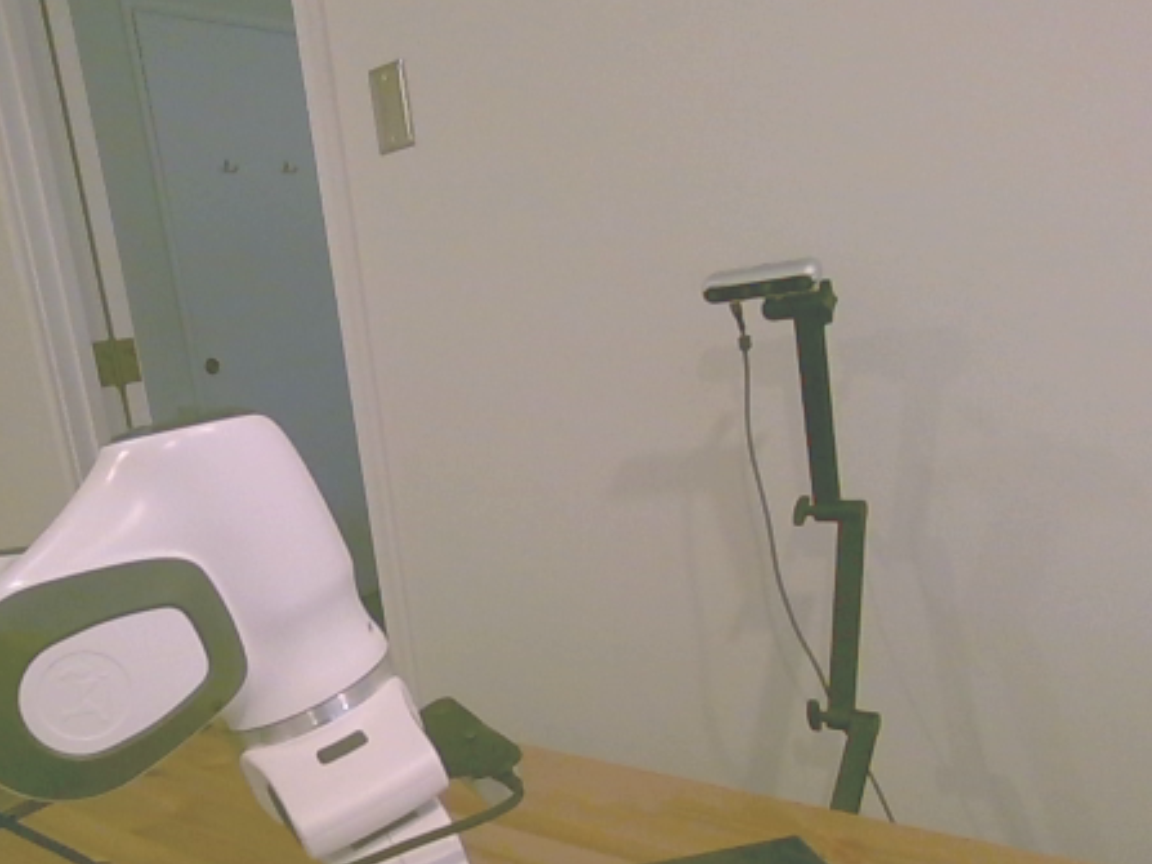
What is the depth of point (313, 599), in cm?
42.4
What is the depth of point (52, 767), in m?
0.373
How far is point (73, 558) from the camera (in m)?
0.388
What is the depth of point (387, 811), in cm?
39.6
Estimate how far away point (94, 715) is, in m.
0.374
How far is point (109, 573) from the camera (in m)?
0.383
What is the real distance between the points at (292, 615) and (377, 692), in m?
0.053
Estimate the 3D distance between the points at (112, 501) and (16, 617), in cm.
5.9
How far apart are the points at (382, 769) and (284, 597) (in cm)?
8.1
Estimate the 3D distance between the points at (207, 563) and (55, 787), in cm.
10.1
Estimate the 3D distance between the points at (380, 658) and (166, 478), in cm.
12.1
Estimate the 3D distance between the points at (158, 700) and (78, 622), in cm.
4.2
